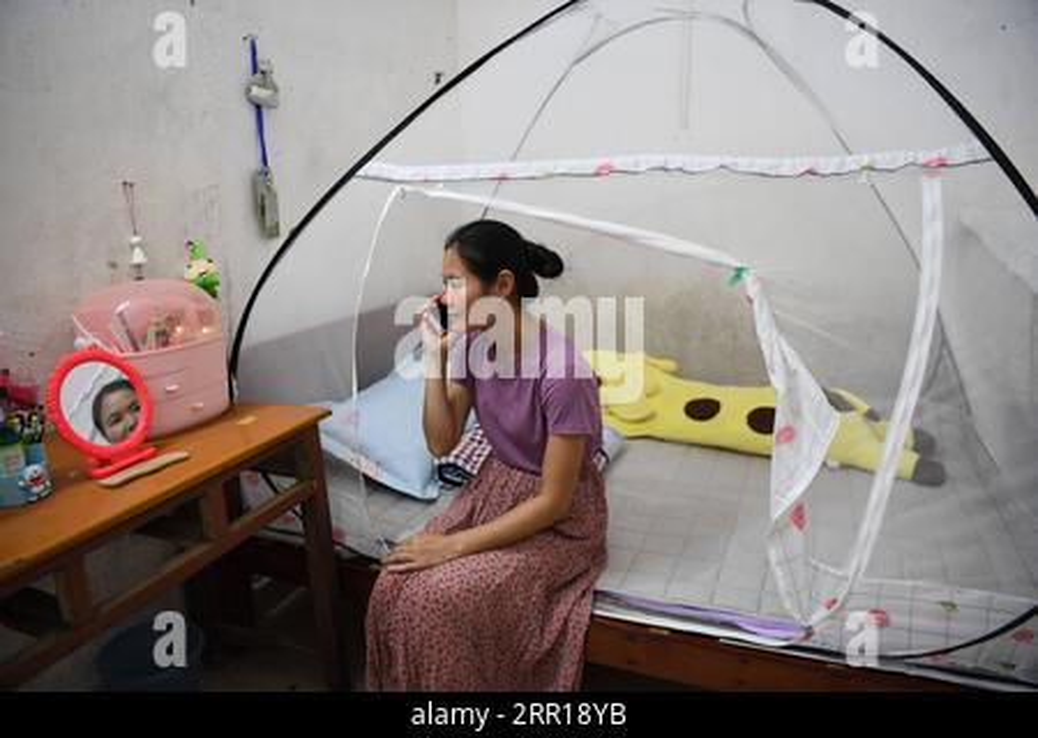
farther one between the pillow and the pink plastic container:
the pillow
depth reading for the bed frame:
5.3 feet
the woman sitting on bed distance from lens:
5.6 feet
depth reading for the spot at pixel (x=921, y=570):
4.9 feet
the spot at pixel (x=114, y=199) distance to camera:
5.7 feet
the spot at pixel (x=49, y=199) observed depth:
5.3 feet
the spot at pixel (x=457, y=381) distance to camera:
5.8 feet
